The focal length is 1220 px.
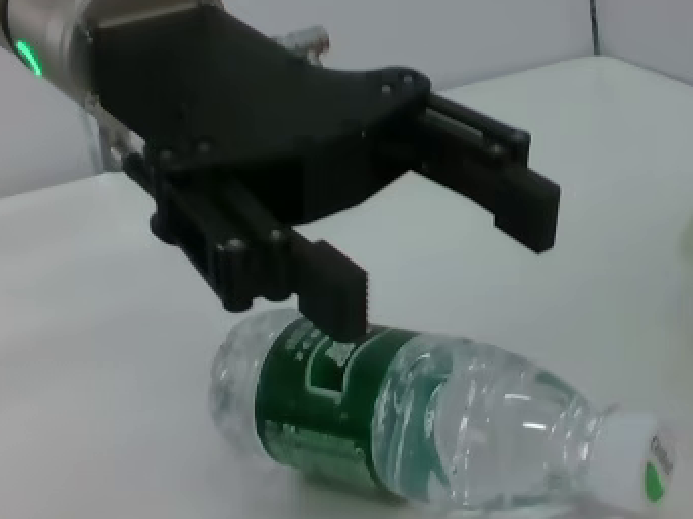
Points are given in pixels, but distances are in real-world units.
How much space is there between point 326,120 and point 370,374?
0.137 metres

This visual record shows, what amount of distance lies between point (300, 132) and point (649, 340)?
0.271m

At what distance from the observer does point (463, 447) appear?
16.58 inches

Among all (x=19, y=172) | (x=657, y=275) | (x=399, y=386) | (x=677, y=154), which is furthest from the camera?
(x=19, y=172)

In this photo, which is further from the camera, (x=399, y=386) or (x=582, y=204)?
(x=582, y=204)

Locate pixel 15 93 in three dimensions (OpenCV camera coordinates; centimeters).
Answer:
(-22.7, -11.5, 87.6)

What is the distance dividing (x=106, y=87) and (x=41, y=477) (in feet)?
0.743

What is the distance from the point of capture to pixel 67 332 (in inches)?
25.83

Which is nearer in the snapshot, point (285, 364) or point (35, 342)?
point (285, 364)

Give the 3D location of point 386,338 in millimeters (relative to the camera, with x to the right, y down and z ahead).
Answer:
(15, 29, 453)

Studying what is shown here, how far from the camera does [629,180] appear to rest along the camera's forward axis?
721 millimetres

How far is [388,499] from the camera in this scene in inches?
18.35

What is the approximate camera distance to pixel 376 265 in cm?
66.7

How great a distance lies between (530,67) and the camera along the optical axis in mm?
978

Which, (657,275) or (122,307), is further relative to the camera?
(122,307)

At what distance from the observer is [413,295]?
62.5cm

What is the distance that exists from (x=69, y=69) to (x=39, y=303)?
1.134ft

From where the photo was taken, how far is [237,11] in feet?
2.945

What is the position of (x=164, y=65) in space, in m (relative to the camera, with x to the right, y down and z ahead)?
(-0.051, -0.055, 0.354)

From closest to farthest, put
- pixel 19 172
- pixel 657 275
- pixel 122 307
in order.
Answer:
pixel 657 275, pixel 122 307, pixel 19 172

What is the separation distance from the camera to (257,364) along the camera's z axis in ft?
1.547

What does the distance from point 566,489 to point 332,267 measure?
0.163 metres

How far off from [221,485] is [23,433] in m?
0.116
